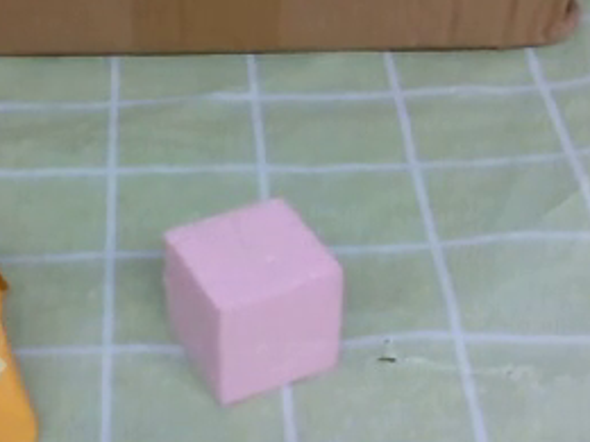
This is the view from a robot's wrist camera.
Q: Can I get the width of the pink cube at (x=253, y=284), in inches?
A: Just about 1.9 inches.
